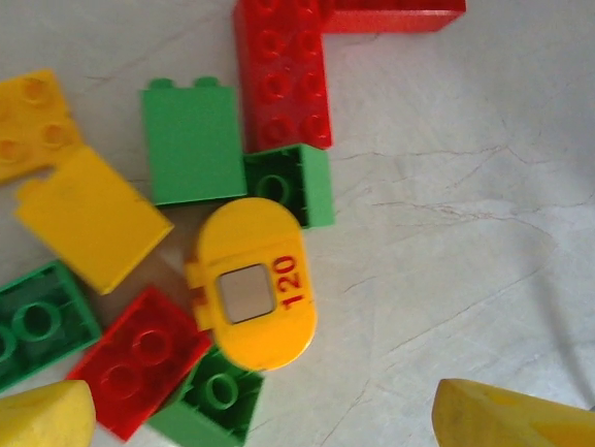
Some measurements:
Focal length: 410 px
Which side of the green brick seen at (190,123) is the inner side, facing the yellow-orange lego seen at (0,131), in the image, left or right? Left.
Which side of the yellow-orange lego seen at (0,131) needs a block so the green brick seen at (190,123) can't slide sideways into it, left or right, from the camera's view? Right.
